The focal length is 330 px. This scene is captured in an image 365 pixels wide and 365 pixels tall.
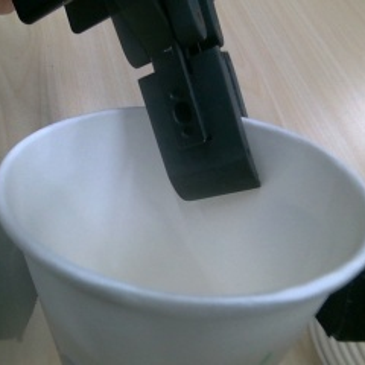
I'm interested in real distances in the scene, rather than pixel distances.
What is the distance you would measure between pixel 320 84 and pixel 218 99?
0.269 m

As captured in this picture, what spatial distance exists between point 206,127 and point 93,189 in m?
0.034

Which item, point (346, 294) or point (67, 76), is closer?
point (346, 294)

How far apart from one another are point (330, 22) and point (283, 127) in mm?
212

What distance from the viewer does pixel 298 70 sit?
321 mm

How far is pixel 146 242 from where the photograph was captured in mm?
96

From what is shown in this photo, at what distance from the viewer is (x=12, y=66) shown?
19.8 cm

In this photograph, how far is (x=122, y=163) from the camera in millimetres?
91

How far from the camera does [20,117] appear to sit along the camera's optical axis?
0.597 feet

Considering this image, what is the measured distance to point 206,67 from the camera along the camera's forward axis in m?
0.089

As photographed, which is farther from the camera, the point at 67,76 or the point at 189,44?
the point at 67,76

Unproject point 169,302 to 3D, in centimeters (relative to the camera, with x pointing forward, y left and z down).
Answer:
(4.4, 0.2, 1.6)

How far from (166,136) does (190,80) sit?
2.0 centimetres

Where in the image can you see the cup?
(177,251)

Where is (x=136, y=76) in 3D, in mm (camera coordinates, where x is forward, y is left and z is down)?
(235, 34, -76)

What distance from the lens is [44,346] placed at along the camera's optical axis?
13.1 centimetres

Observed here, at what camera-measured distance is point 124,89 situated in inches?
8.83

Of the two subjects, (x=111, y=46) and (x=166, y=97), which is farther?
(x=111, y=46)
